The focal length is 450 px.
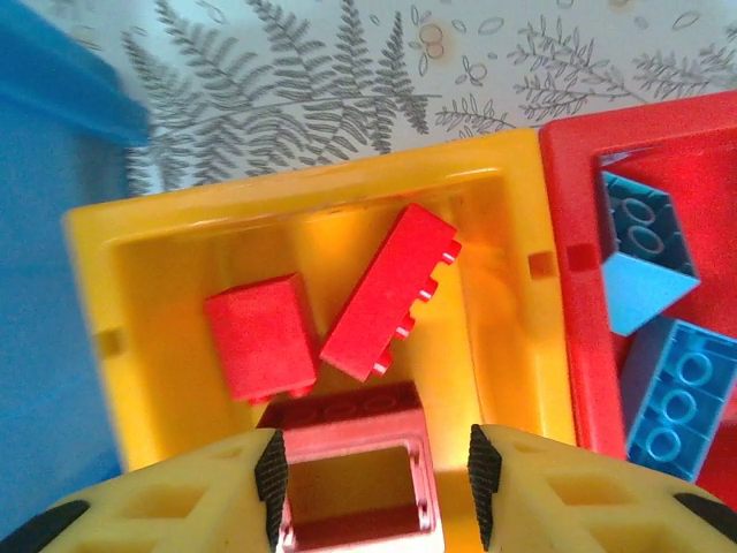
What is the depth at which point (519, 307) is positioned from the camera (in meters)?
0.118

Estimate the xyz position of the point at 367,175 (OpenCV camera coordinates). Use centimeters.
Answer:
(-0.1, -2.5, 11.1)

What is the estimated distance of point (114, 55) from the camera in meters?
0.180

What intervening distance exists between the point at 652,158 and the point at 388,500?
0.184 metres

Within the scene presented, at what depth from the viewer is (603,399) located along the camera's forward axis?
0.380 feet

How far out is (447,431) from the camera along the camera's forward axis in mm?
195

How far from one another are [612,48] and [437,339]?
0.141 metres

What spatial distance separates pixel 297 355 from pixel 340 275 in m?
0.042

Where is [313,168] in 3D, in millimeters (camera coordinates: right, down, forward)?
(-14, -27, 111)

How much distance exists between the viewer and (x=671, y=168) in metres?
0.187

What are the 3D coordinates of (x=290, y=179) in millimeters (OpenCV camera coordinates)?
(-20, -24, 110)

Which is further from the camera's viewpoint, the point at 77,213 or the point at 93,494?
the point at 77,213

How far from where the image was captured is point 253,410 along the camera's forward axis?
18.4 cm

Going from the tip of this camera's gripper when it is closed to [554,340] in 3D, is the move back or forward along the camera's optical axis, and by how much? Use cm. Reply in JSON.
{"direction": "forward", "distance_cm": 2.3}

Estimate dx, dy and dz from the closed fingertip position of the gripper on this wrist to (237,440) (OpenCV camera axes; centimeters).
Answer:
(-2.6, -0.5, -0.9)

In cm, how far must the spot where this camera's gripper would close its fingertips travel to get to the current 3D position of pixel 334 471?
11.3

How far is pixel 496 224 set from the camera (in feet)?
0.411

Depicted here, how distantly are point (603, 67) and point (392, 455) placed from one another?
18.6 cm

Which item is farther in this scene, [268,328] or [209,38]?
[209,38]

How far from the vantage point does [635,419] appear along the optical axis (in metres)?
0.172

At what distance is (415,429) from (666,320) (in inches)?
4.19

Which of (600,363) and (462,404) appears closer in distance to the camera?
(600,363)

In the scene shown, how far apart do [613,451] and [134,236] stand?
13.4 centimetres

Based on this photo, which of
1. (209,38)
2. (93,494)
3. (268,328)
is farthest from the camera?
(209,38)

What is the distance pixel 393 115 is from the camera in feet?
0.606

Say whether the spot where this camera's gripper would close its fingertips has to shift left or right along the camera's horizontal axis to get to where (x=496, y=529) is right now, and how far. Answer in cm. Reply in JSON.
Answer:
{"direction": "right", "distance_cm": 2.1}

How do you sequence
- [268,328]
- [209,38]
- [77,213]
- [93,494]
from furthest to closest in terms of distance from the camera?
[209,38] → [268,328] → [77,213] → [93,494]
